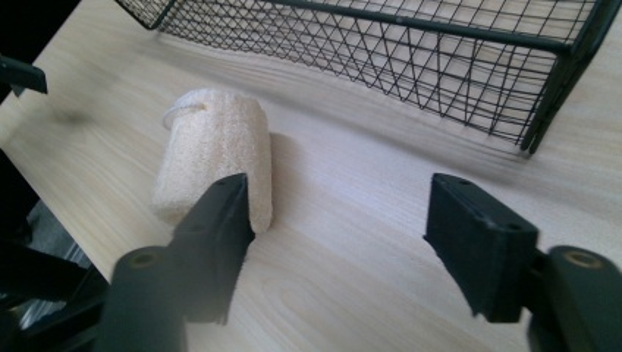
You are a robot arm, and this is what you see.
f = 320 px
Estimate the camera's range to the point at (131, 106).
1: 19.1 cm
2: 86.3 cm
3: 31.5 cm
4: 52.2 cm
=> 3
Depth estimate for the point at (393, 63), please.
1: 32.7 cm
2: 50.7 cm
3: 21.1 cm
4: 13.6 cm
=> 3
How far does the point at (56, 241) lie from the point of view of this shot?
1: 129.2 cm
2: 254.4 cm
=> 1
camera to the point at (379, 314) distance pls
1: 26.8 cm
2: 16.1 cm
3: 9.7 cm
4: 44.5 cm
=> 2
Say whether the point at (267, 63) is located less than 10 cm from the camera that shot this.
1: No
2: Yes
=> 1
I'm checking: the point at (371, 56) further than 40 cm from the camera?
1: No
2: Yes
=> 1
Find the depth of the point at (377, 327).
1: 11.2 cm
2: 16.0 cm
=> 2
